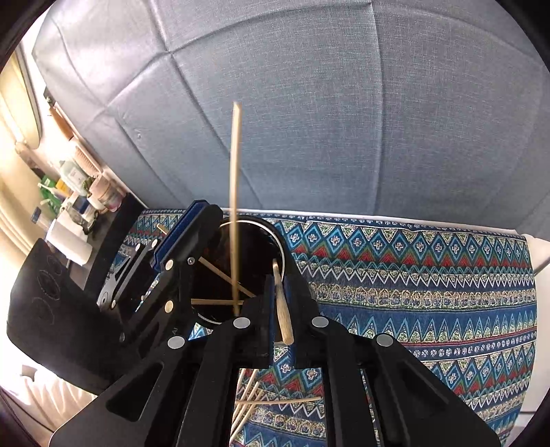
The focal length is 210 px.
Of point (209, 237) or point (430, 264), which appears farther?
point (430, 264)

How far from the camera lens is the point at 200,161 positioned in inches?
12.51

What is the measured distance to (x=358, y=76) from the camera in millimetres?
149

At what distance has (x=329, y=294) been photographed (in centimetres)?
29.6

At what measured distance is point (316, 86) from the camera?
0.567 ft

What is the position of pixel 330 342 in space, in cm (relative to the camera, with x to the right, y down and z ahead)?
(1.9, 4.0, 6.5)

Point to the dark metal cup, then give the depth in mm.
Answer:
(279, 247), 177 mm

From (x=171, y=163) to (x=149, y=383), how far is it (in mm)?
369

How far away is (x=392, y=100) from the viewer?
0.516ft

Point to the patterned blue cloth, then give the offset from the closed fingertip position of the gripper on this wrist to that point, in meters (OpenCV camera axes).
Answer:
(413, 275), offset (0.213, 0.036, 0.142)

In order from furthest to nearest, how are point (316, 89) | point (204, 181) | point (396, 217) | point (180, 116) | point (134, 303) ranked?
point (204, 181) > point (396, 217) > point (180, 116) > point (316, 89) > point (134, 303)

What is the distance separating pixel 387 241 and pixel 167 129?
39.1cm

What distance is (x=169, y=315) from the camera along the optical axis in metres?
0.095

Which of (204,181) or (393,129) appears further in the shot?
(204,181)

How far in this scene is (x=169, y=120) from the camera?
0.250 m

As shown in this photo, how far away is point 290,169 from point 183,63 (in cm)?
20.4

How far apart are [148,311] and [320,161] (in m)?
0.249

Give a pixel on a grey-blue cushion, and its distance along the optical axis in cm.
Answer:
(344, 120), 19.8 cm

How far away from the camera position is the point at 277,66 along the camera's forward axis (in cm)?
16.2

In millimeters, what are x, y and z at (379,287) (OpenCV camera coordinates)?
(156, 87, 278)

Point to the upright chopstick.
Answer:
(233,206)
